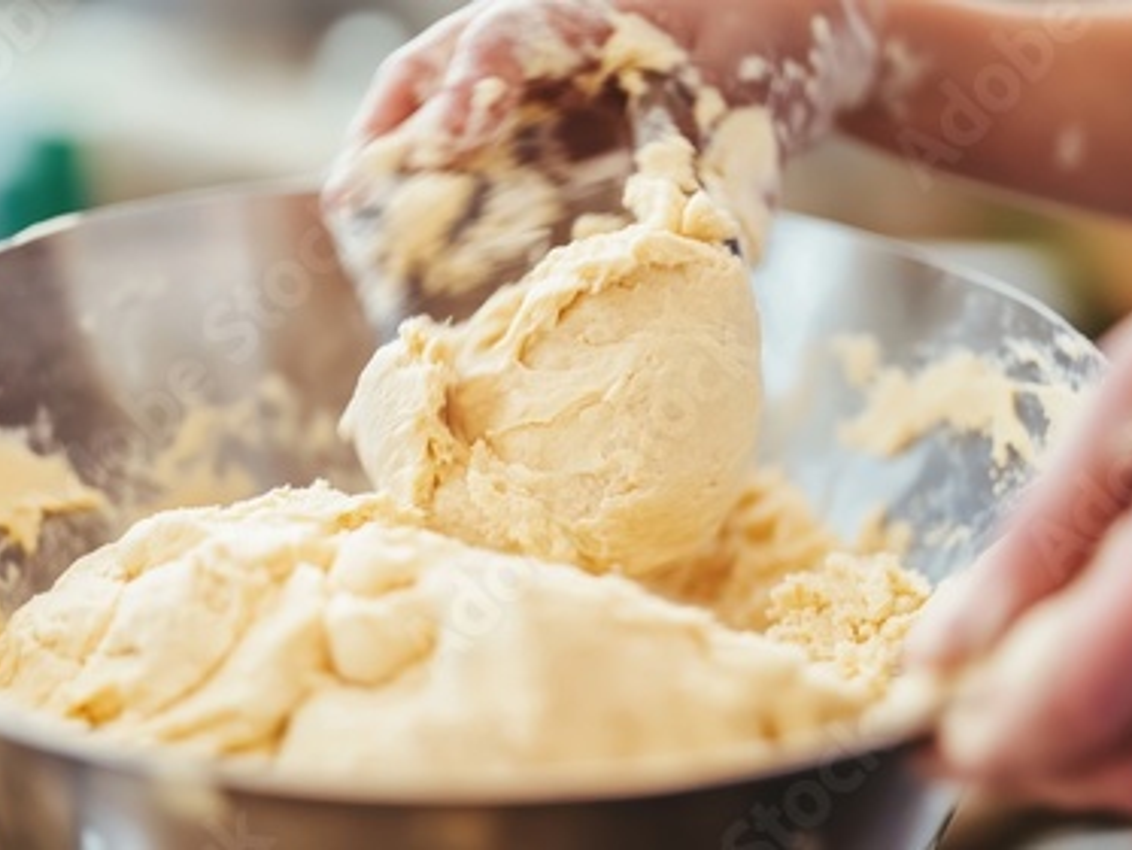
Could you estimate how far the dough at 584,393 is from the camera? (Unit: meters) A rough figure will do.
0.59 meters
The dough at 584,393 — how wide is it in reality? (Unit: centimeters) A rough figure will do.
10 centimeters
